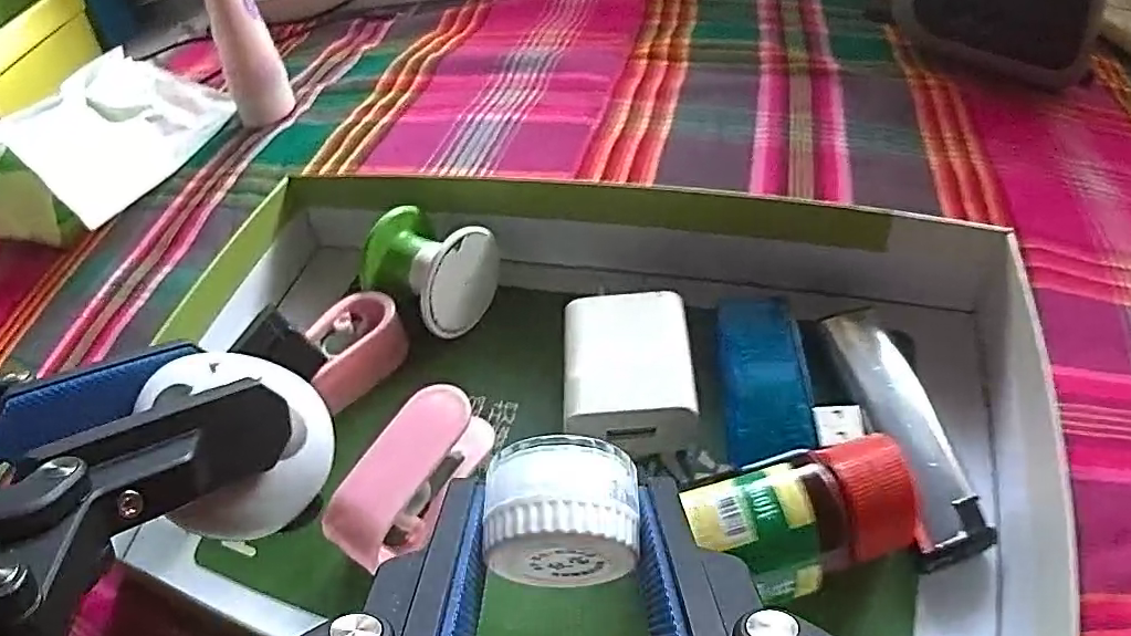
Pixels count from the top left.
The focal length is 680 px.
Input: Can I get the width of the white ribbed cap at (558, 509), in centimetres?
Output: About 2.6 cm.
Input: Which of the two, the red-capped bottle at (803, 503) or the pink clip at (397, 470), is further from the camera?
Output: The pink clip is further away.
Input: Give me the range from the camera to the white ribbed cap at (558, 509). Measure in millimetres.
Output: I'd estimate 104 mm.
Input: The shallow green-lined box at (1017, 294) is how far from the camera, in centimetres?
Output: Depth: 15.1 cm.
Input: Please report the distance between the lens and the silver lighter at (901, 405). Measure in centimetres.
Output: Somewhere near 15.8 cm.
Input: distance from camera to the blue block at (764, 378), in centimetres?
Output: Close to 16.5 cm.
